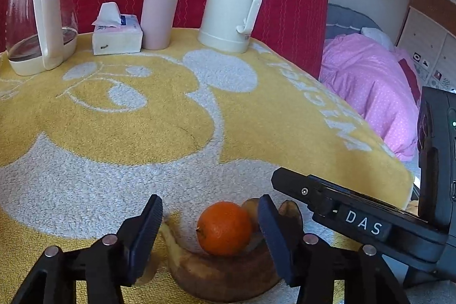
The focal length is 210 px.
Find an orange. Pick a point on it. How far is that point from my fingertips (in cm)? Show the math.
Where the fingertips would meet: pixel (208, 201), depth ≈ 13.1 cm
Orange: pixel (223, 227), depth ≈ 12.3 cm
Forward = object depth − fingertip depth = 12.3 − 13.1 = -0.8 cm
Right of the fingertips ≈ 1.0 cm
Down from the fingertips ≈ 1.6 cm
Distance = √(forward² + right² + down²) = √((-0.8)² + 1.0² + 1.6²) = 2.0 cm
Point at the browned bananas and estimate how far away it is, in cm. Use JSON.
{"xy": [228, 277], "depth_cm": 10.6}
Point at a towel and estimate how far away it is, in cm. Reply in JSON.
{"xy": [150, 135], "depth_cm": 21.0}
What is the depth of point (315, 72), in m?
1.10
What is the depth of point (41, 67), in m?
0.25
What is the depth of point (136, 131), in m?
0.21
